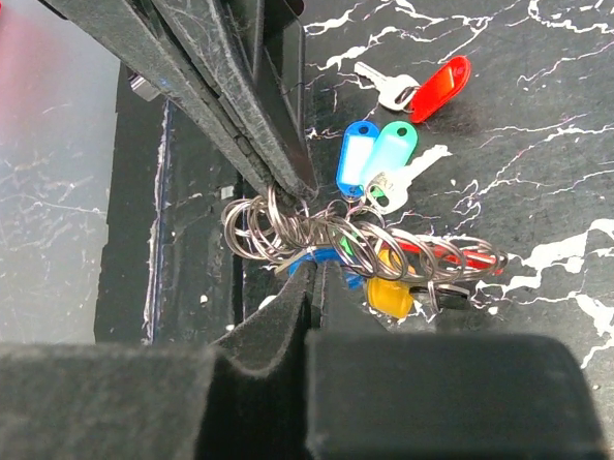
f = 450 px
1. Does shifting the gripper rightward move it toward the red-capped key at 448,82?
yep
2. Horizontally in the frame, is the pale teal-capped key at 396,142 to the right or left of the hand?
right
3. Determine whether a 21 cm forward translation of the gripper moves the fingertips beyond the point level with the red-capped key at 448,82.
yep
